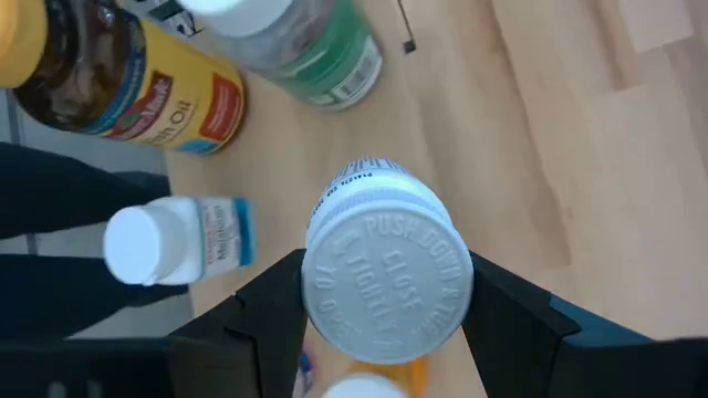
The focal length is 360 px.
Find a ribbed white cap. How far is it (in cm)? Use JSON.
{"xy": [146, 233], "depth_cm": 17.6}
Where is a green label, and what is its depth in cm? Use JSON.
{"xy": [330, 76], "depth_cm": 17.8}
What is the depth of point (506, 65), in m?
0.33
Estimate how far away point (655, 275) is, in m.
0.29
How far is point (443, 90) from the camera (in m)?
0.35
